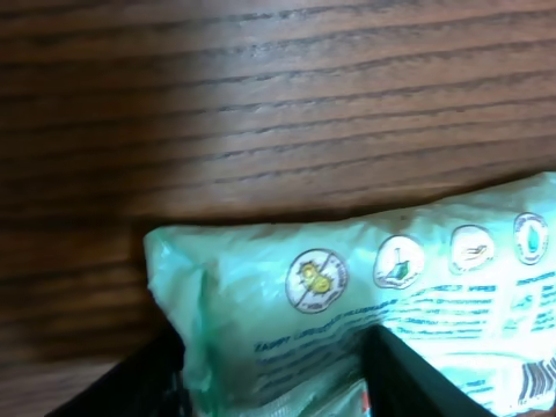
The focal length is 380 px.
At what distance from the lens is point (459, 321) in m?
0.099

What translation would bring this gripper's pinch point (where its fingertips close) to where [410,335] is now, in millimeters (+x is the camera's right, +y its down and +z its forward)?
(35, -1, 1)

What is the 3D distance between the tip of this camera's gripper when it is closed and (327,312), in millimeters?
20

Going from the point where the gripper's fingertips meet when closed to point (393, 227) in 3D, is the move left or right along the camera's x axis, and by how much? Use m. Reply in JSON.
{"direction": "right", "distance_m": 0.028}

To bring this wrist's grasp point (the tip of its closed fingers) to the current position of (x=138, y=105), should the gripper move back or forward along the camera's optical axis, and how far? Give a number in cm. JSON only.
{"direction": "back", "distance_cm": 1.9}

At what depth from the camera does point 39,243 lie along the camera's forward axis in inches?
3.11

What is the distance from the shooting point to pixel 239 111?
0.271 ft

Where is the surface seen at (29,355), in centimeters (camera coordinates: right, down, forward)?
(-5.7, 3.4, 8.6)

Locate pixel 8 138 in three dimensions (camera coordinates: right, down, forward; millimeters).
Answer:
(-52, -13, 71)

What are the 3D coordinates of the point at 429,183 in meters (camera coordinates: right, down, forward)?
(0.042, -0.007, 0.104)

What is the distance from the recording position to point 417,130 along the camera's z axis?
0.097 metres

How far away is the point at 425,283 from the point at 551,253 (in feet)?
0.129

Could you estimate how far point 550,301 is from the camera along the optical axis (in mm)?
105

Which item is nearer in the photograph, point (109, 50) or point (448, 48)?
point (109, 50)

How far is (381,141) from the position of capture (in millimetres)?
95

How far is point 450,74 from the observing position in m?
0.095

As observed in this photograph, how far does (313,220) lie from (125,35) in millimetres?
58

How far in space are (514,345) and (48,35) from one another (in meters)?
0.138

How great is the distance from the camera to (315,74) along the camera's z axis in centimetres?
8.5

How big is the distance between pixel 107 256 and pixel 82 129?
0.028 metres

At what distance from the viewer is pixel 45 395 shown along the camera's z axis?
90 mm

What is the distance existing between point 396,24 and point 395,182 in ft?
0.126

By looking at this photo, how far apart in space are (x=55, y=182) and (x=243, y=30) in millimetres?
50
